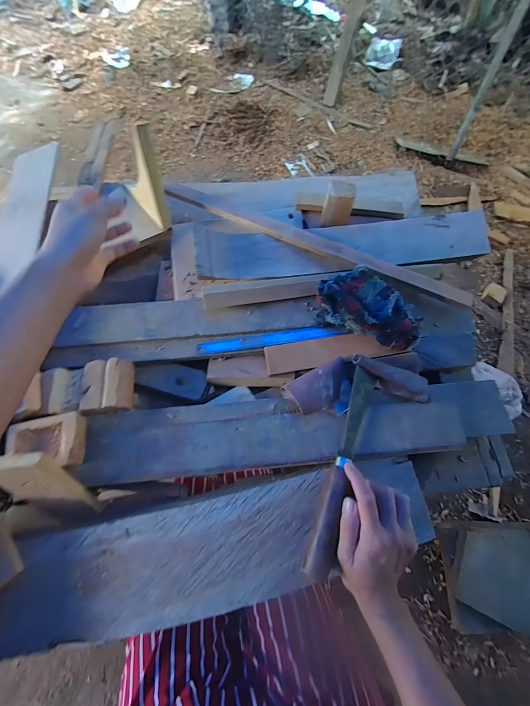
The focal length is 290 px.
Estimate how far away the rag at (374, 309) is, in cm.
42.9
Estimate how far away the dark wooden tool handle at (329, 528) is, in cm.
34.4
